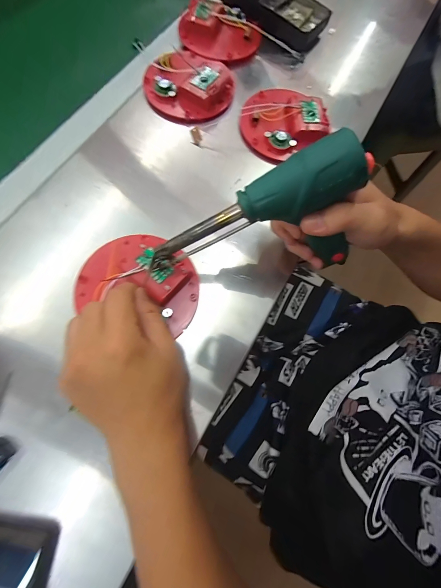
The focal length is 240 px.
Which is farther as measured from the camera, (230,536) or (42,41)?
(42,41)

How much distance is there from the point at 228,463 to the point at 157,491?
17.7 centimetres

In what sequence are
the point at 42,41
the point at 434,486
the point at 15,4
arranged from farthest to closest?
the point at 42,41
the point at 15,4
the point at 434,486

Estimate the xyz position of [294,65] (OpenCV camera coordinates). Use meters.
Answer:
(0.117, -0.359, 0.380)

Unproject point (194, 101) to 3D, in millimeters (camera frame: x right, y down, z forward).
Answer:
(-34, -247, 311)

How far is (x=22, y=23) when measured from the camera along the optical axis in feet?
1.581

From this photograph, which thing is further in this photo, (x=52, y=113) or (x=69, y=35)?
(x=52, y=113)

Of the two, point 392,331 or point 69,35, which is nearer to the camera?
point 392,331

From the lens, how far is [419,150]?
2.610 feet

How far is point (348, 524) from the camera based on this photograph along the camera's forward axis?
0.238 m

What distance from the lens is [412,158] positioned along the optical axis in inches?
36.41

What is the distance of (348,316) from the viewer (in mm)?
368

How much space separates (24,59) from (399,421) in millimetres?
941

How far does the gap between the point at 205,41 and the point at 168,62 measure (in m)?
0.076

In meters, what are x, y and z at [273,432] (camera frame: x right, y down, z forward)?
(0.072, 0.187, 0.326)

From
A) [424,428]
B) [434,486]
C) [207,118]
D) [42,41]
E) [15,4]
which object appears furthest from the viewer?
[42,41]

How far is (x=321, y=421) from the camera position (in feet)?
0.908

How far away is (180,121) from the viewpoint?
0.320 metres

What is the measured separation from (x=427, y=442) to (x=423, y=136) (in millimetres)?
903

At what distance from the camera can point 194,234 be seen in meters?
0.201

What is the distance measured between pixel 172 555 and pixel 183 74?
0.492 meters

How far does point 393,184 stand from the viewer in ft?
3.628

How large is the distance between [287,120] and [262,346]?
0.331 metres
